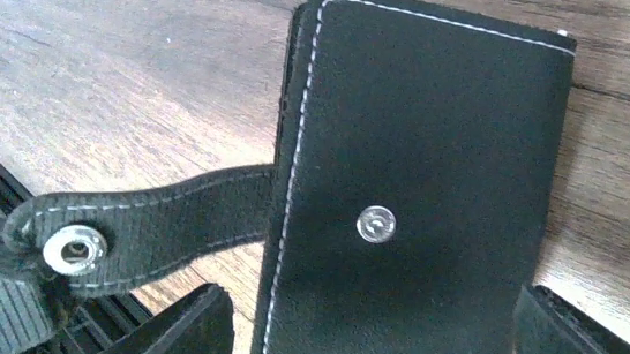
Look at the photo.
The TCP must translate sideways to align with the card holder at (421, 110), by 1 centimeter right.
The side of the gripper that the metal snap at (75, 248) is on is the left.
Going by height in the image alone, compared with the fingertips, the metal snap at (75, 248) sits higher.
